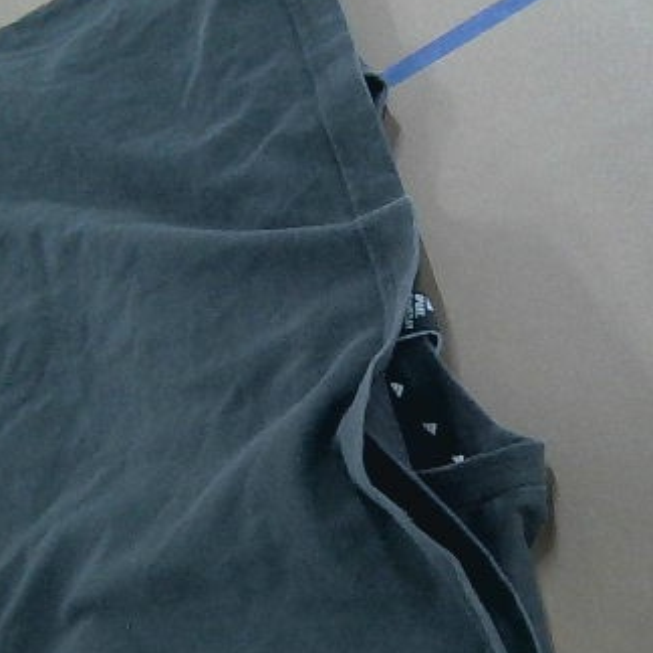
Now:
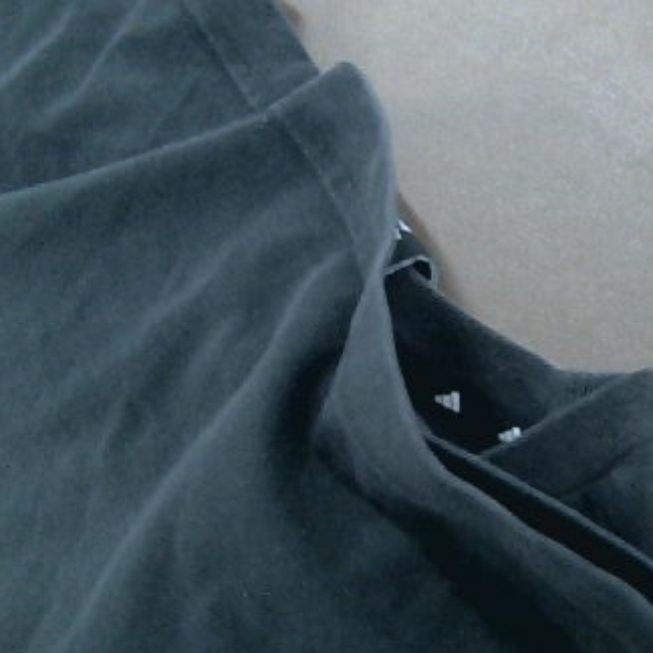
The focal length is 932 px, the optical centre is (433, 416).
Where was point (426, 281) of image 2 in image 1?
[433, 347]
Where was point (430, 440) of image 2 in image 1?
[385, 464]
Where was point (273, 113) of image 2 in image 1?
[356, 226]
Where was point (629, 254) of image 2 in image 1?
[559, 359]
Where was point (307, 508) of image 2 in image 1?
[318, 484]
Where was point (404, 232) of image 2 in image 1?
[428, 311]
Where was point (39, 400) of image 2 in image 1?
[186, 368]
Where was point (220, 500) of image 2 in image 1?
[273, 468]
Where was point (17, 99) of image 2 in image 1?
[205, 156]
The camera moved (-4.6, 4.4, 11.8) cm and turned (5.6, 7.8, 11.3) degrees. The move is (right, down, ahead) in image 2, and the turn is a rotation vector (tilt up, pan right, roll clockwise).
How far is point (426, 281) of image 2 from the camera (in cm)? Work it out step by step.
In image 1: (433, 347)
Lens distortion: small
With the camera's turn undone = (433, 347) rotated by (-5.6, -7.8, -11.3) degrees = (302, 451)
Disparity in y = 451 - 281 = 170 px
Pixels from centre = 451 - 416 = 35 px
Depth = (focal length * move down - pixels from centre * move ahead) / disparity = (932 * 4.4 - 35 * 11.8) / 170 = (4100.8 - 413) / 170 = 3687.8 / 170 = 21.7 cm
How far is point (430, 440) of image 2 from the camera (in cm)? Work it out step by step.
In image 1: (385, 464)
Lens distortion: small
With the camera's turn undone = (385, 464) rotated by (-5.6, -7.8, -11.3) degrees = (275, 579)
Disparity in x = 275 - 430 = -155 px
Pixels from centre = 275 - 433 = -158 px
Depth = (focal length * move right - pixels from centre * move ahead) / disparity = (932 * (-4.6) - (-158) * 11.8) / (-155) = (-4287.2 - (-1864.4)) / (-155) = -2422.8 / (-155) = 15.6 cm
